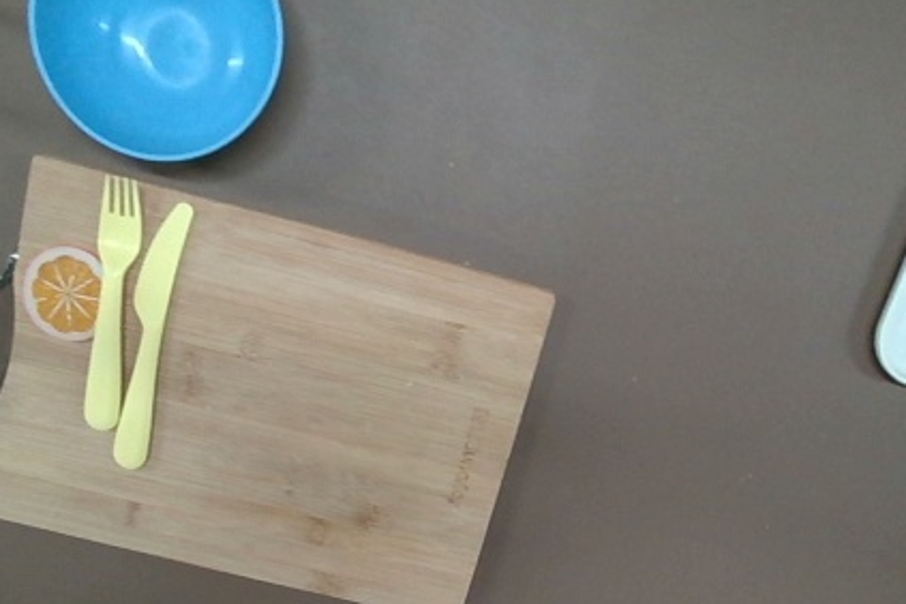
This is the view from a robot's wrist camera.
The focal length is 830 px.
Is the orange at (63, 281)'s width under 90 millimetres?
yes

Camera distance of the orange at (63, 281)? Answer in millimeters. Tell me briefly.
Relative to the camera, the orange at (63, 281) sits at a depth of 509 millimetres.

